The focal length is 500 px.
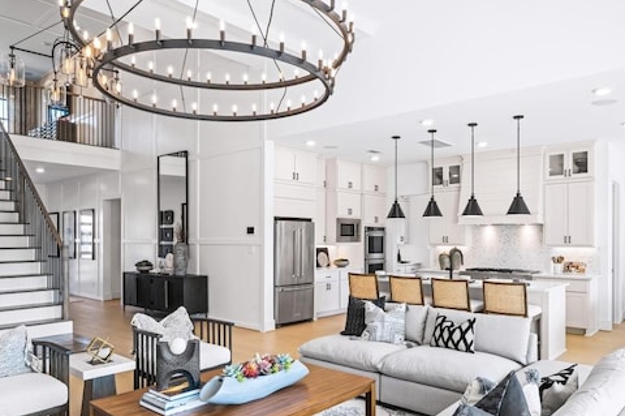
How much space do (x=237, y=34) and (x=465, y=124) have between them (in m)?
2.94

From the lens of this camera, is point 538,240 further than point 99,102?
No

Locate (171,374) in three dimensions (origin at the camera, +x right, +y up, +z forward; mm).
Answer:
(-794, -941, 2788)

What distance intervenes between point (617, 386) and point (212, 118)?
298cm

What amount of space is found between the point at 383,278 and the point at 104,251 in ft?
24.1

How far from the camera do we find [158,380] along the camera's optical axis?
2.76 m

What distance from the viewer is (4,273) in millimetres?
6488

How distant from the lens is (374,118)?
5.95m

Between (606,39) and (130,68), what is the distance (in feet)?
12.5

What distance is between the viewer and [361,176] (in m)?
9.40

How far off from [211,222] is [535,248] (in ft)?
17.5

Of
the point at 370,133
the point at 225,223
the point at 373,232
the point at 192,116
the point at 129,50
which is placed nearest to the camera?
the point at 129,50

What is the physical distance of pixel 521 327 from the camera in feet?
12.5

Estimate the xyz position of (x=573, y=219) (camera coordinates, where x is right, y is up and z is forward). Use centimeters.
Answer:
(396, -18, 738)

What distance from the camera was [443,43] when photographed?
5216 millimetres

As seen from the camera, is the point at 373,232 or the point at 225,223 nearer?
the point at 225,223

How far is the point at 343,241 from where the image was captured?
357 inches

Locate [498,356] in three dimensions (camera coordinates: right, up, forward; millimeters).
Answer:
(1441, -1153, 3751)

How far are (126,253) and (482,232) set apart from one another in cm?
707

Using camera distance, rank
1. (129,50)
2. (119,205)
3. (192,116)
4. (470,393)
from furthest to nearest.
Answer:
(119,205) > (192,116) > (129,50) > (470,393)

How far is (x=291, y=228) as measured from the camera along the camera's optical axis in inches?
306

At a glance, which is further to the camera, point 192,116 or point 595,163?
point 595,163

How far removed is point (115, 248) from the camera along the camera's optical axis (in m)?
11.5
